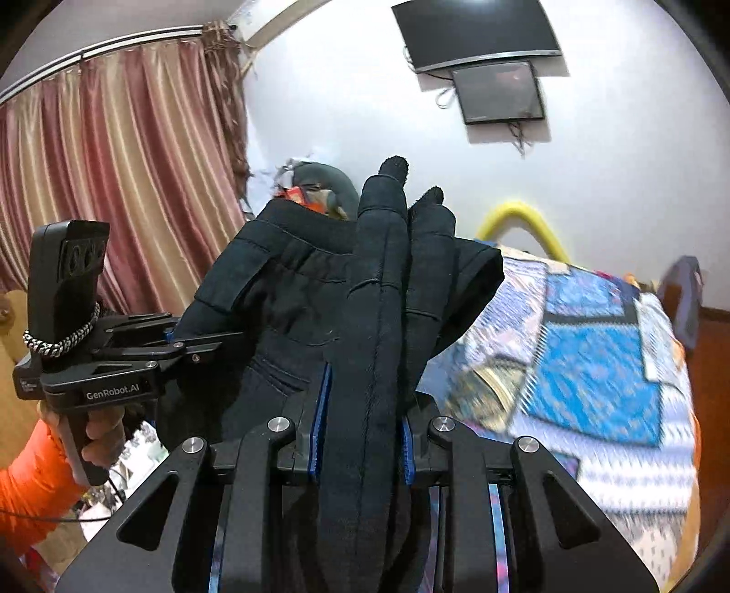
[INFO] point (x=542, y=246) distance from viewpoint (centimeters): 119.0
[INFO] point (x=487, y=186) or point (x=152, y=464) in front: point (x=152, y=464)
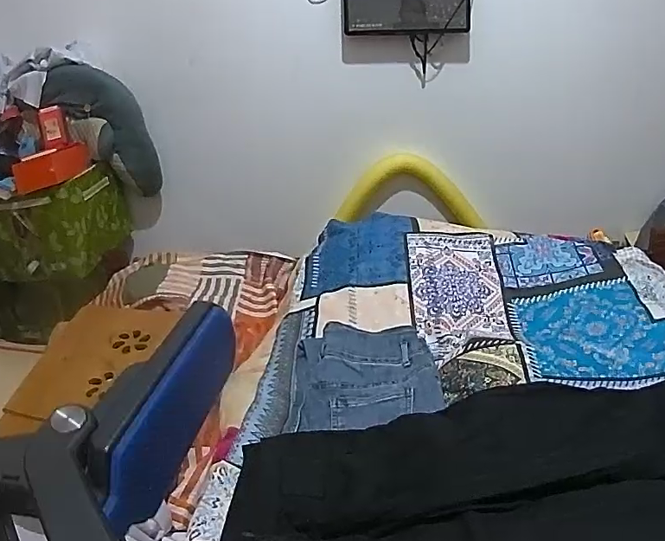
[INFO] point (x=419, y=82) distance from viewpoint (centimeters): 163.6
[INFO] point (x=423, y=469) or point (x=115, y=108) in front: point (x=423, y=469)
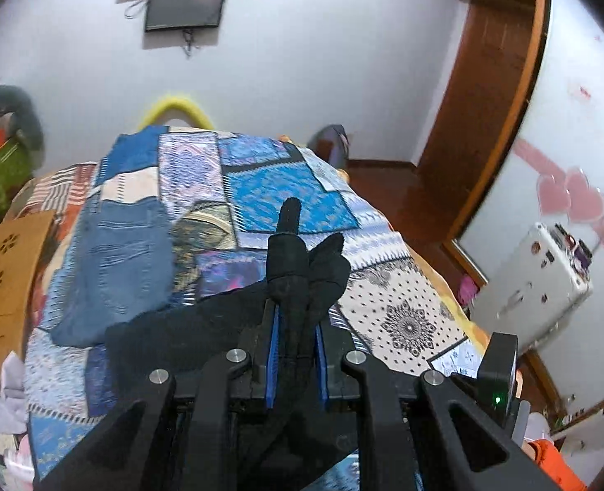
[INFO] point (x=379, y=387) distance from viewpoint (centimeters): 6.4
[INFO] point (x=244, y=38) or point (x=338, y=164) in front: point (x=244, y=38)
